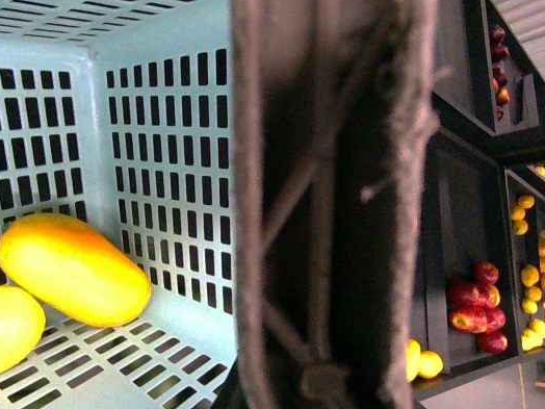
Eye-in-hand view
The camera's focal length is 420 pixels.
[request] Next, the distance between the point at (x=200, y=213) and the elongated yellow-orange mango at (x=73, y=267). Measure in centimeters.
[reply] 9.2 cm or so.
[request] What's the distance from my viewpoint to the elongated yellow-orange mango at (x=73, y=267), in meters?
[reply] Roughly 0.269 m.
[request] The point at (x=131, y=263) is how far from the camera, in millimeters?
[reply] I'd say 309 mm.
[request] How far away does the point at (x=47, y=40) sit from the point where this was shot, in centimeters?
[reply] About 27.1 cm from the camera.
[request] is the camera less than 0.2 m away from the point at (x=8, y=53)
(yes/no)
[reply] No
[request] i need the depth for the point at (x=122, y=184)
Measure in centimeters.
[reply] Maybe 32.3 cm.
